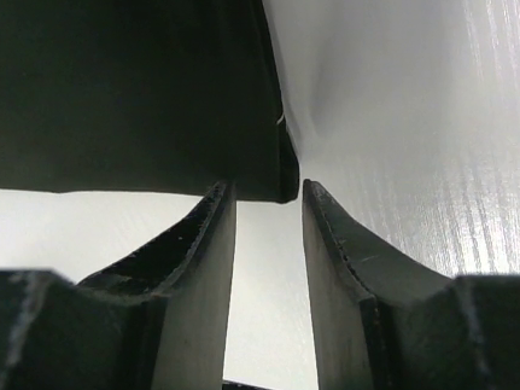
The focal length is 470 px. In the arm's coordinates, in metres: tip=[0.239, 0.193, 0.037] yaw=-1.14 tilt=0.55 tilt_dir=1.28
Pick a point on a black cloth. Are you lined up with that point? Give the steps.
Black cloth: at (75, 33)
Where the gripper would land: (288, 166)
Offset right in the picture: about -0.078 m
Offset up in the picture: about 0.039 m
Picture right, in the arm's axes = (cos(yaw), sin(yaw)) = (cos(-1.14), sin(-1.14)) = (0.418, -0.909)
Picture up, in the arm's axes = (-sin(yaw), cos(yaw)) = (0.909, 0.418)
Move = offset right * picture right + offset up * picture up = -0.078 * (0.418, -0.909) + 0.039 * (0.909, 0.418) = (0.003, 0.087) m
Target = tip + move = (0.239, 0.193) + (0.003, 0.087) = (0.242, 0.280) m
Length of the move = sqrt(0.003^2 + 0.087^2) = 0.087 m
Lined up (within 0.02 m)? 0.087 >= 0.02, so no
